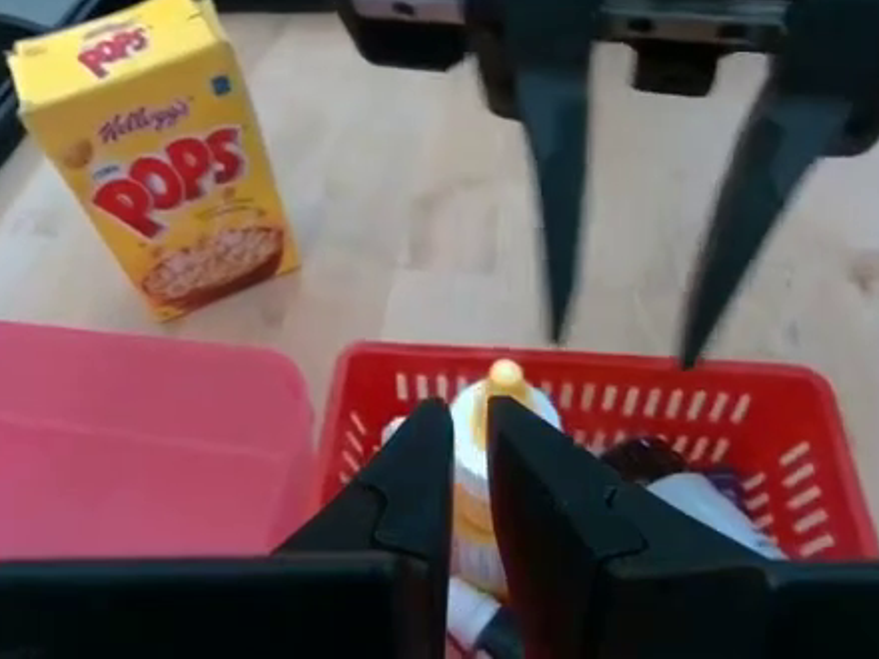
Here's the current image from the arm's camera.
Tell me the horizontal and vertical moves to align the end effector with the red basket at (758, 420).
A. left by 11 cm / up by 5 cm
B. right by 11 cm / up by 5 cm
C. left by 11 cm / down by 5 cm
D. right by 11 cm / down by 5 cm
D
How far must the end effector move forward until its tips are level with the red basket at (758, 420)?
A. 19 cm
B. 89 cm
C. 41 cm
D. 9 cm
D
